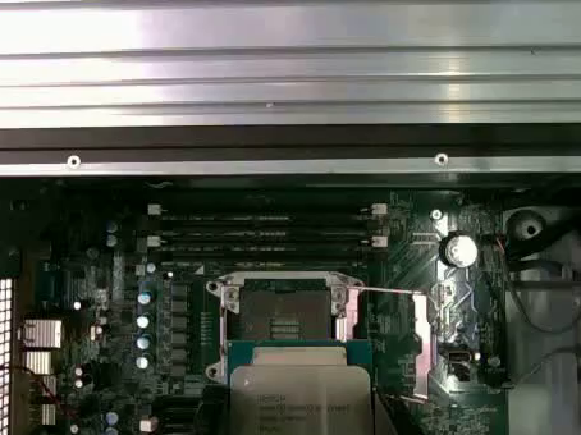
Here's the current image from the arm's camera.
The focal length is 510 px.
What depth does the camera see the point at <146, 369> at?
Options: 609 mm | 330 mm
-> 330 mm
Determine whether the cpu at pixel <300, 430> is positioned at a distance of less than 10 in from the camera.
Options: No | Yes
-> Yes
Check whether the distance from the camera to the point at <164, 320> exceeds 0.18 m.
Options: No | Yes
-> Yes
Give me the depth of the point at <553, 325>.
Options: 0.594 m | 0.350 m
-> 0.350 m
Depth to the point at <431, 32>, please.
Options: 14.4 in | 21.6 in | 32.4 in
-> 14.4 in
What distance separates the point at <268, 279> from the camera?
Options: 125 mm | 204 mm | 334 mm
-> 334 mm
